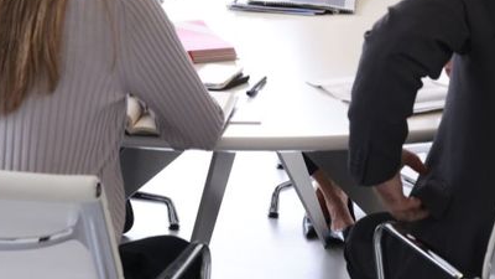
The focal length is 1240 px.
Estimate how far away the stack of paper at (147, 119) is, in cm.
211.7
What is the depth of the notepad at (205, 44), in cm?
256.4
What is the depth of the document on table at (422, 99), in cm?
231.4
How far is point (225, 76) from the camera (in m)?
2.378
